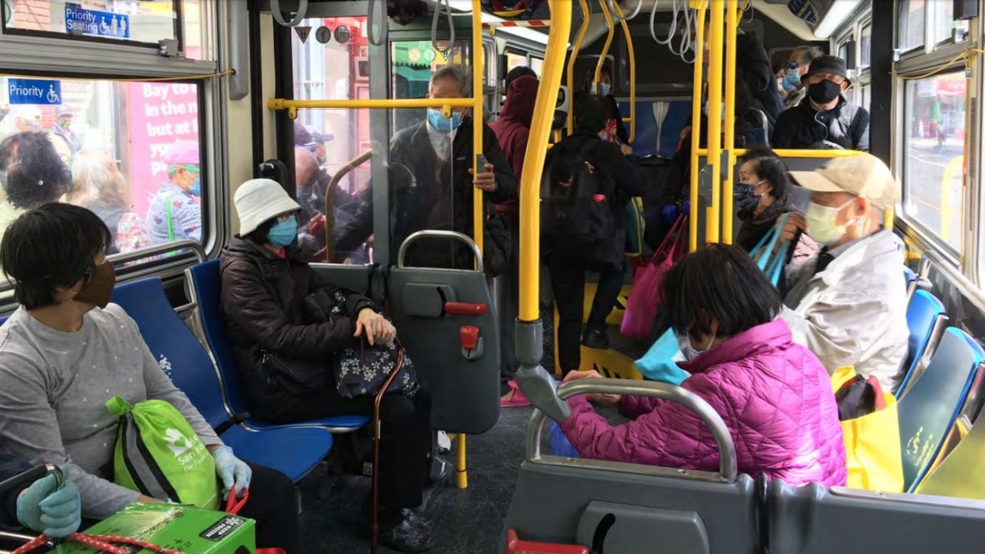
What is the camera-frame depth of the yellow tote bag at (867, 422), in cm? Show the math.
Opposite edges: (852, 367), (870, 490)
Physical span parallel to the image plane ≈ 27.4 cm
Span in the image = √((870 − 852)² + (490 − 367)²) = 124 px
Focal length ≈ 910 px
Depth = focal length × physical span / span in the image = 910 × 27.4 / 124 = 201.1 cm
